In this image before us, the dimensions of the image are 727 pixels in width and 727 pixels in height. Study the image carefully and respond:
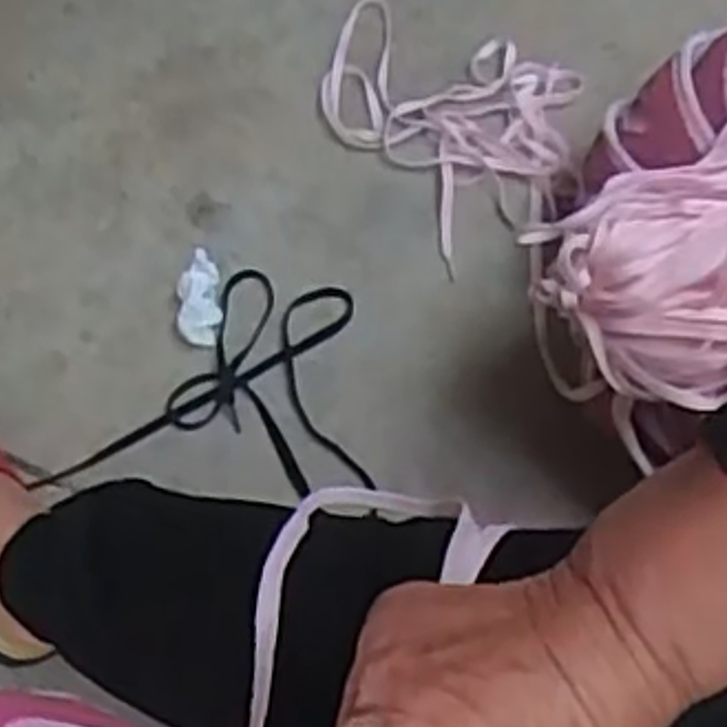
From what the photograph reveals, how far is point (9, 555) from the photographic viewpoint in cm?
65.7

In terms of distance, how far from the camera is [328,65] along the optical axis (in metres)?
0.96

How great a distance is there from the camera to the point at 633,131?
82.2cm

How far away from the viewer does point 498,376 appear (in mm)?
859

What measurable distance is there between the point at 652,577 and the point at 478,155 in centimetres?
64.8

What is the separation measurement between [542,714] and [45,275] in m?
0.65

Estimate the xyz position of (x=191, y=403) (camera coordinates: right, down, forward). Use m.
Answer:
(-0.118, 0.027, 0.838)

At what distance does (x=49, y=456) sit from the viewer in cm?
82.6

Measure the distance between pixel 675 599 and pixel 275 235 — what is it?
2.030ft

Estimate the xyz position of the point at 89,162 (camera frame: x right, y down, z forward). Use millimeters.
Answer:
(-209, -153, 940)

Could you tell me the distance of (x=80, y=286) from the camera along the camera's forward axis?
0.89 meters

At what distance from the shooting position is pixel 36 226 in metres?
0.91

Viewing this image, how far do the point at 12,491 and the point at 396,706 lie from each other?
1.507 ft

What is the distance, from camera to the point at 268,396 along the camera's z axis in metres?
0.84

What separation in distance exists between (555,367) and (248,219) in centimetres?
24.7

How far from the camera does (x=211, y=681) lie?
554 millimetres

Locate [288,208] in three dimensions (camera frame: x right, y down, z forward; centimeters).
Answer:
(-5.5, -11.1, 90.3)

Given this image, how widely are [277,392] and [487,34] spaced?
14.07 inches
